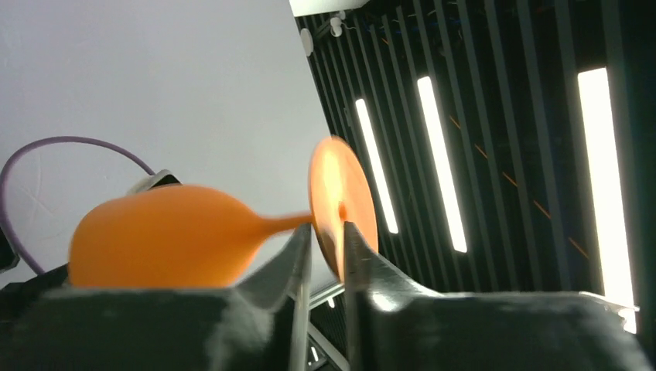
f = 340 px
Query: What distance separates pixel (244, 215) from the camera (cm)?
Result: I'd estimate 19.2 centimeters.
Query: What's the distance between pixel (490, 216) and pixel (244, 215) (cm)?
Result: Approximately 198.1 centimeters.
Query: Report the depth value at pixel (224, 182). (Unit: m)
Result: Close to 0.842 meters.
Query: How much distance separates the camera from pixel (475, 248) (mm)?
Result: 2086 millimeters from the camera.
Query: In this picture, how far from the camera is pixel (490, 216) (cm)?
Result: I'd estimate 191.9 centimeters.
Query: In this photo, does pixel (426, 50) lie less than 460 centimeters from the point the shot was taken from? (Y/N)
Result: Y.
